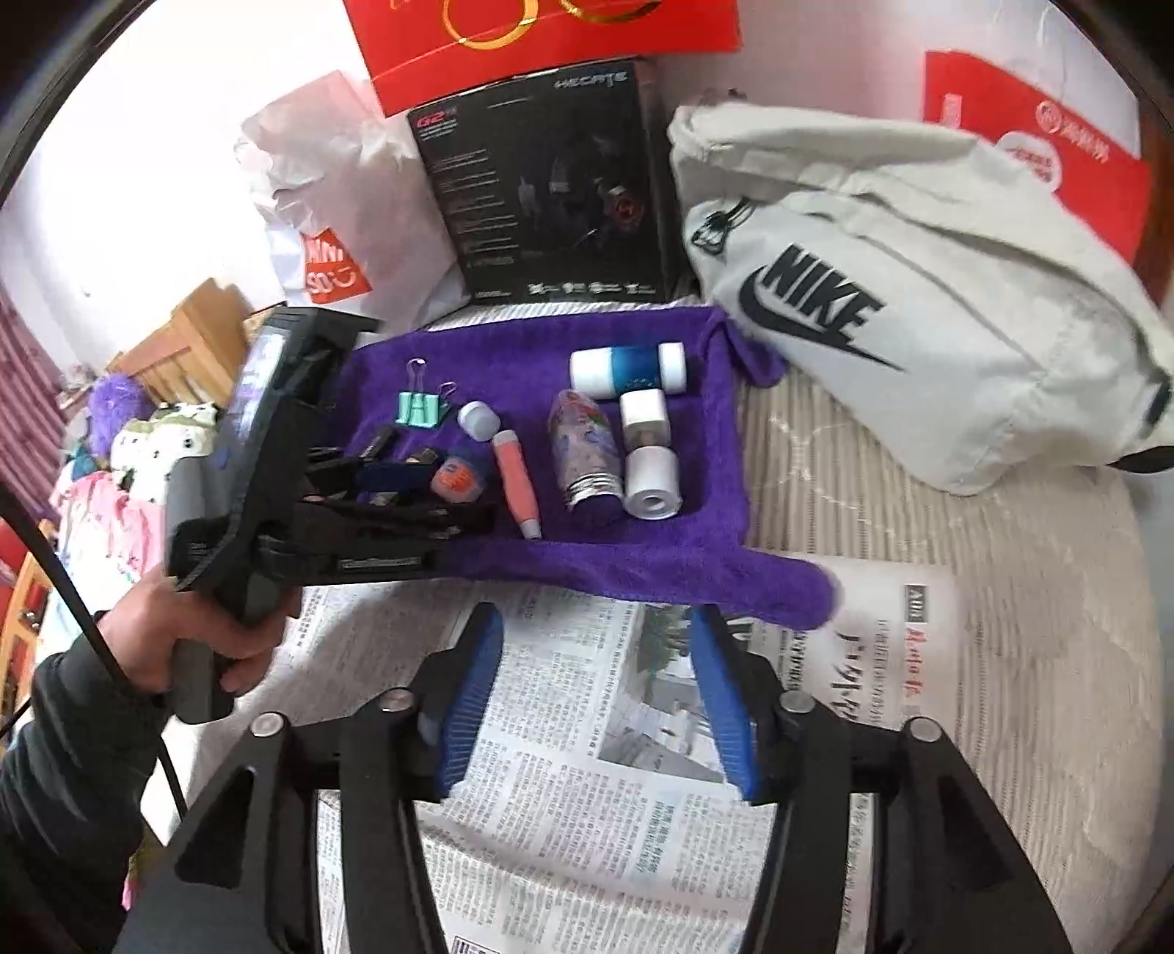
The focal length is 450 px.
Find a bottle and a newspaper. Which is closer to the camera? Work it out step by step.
Bottle: at (601, 372), depth ≈ 29.2 cm
Newspaper: at (593, 826), depth ≈ 16.4 cm
Depths: 16.4 < 29.2
Answer: newspaper
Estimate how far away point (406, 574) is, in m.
0.184
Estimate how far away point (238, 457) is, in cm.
12.3
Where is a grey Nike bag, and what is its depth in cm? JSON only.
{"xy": [902, 260], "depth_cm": 18.2}
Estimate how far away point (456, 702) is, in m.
0.075
